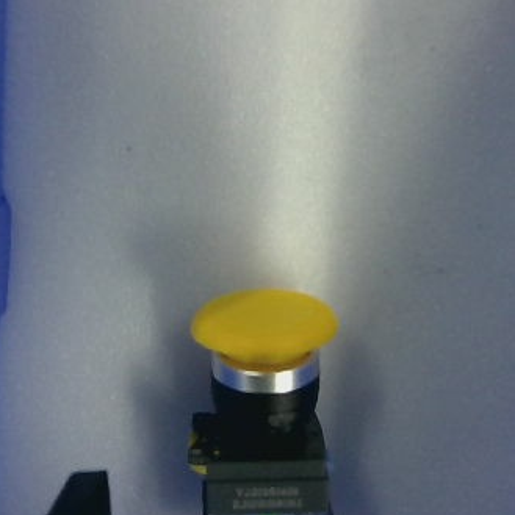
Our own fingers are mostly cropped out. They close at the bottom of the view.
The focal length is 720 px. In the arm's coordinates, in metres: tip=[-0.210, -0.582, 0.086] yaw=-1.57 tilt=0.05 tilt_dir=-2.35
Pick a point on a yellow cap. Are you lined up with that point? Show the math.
Yellow cap: pixel (265, 329)
Where the gripper would land: (315, 427)
Error right in the image ~ -0.013 m
Error up in the image ~ 0.027 m
Image right, in the arm's axes = (cos(yaw), sin(yaw)) = (cos(-1.57), sin(-1.57)) = (0.001, -1.000)
Image up, in the arm's axes = (-sin(yaw), cos(yaw)) = (1.000, 0.001)
Move = error right * image right + error up * image up = -0.013 * (0.001, -1.000) + 0.027 * (1.000, 0.001) = (0.027, 0.013) m
Target = tip + move = (-0.210, -0.582) + (0.027, 0.013) = (-0.183, -0.569) m
Length of the move = sqrt(0.027**2 + 0.013**2) = 0.030 m
Lined up (within 0.02 m)? 0.030 >= 0.02, so no
